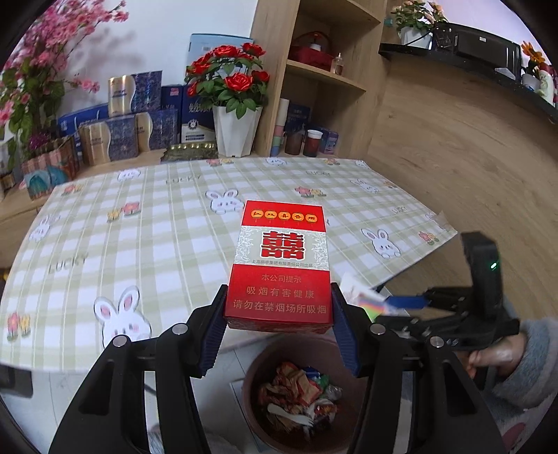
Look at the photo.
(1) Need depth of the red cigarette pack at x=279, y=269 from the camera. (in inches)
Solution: approx. 4.6 inches
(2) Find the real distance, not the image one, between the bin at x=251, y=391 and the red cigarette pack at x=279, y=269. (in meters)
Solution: approx. 0.322 meters
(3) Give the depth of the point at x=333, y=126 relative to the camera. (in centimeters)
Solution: approx. 95.0 centimeters
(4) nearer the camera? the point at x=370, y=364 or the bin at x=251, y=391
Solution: the point at x=370, y=364
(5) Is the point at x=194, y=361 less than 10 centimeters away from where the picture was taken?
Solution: yes
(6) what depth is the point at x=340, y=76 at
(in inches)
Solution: approx. 25.1 inches
